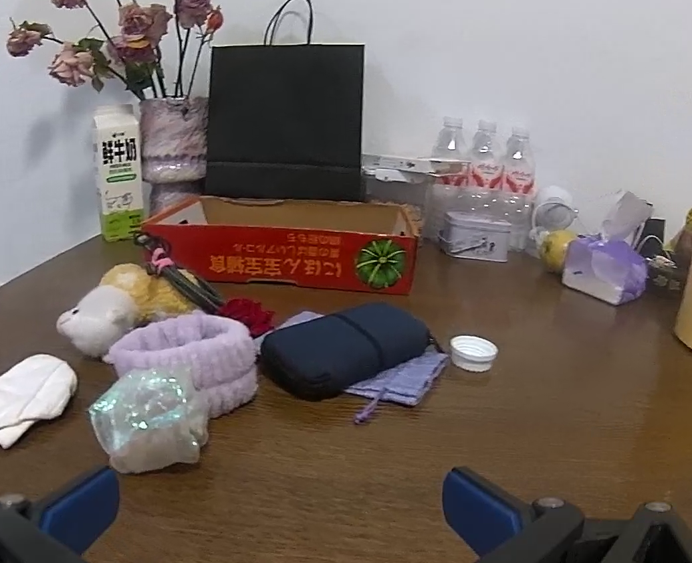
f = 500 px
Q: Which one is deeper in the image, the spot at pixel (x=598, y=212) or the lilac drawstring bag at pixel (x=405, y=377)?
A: the spot at pixel (x=598, y=212)
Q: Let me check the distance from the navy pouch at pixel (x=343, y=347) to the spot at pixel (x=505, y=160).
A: around 61.2 cm
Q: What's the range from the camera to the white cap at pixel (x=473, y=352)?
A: around 40.9 cm
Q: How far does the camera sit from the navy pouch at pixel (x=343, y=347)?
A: around 36.3 cm
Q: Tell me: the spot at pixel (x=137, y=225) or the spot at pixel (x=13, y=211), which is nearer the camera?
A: the spot at pixel (x=137, y=225)
